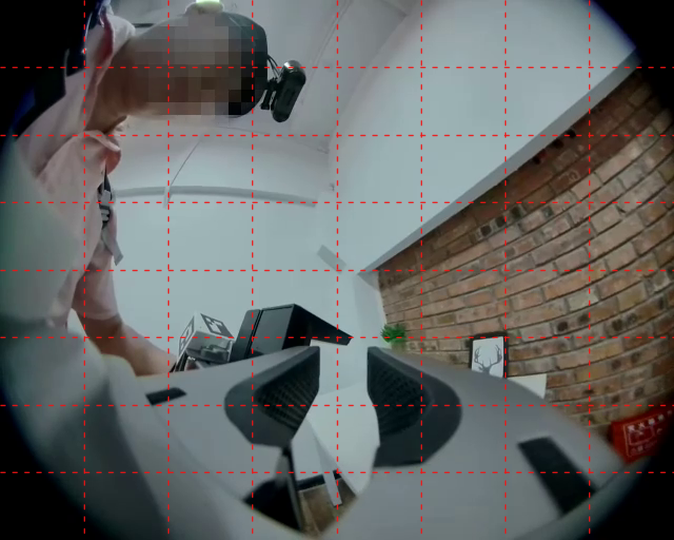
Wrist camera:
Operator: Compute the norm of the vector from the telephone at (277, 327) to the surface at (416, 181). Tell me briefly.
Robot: It comes to 74.5 centimetres.
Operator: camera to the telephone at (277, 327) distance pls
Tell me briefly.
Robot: Its depth is about 14.4 centimetres.
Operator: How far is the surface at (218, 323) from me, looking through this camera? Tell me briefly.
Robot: Roughly 23.3 centimetres.
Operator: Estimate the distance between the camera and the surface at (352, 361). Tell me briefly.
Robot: The camera is 86.6 centimetres from the surface at (352, 361).
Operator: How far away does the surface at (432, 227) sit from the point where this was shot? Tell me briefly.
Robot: It's roughly 63.6 centimetres from the lens.
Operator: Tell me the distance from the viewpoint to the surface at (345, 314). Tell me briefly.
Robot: Roughly 102.6 centimetres.
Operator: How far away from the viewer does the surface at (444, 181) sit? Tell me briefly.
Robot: About 48.8 centimetres from the camera.
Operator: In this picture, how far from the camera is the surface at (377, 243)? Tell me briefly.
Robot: It's about 86.3 centimetres away.
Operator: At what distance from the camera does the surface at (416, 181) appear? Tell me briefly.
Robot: It's about 60.5 centimetres away.
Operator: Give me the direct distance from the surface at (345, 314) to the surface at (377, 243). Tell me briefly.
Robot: It's about 50.6 centimetres.
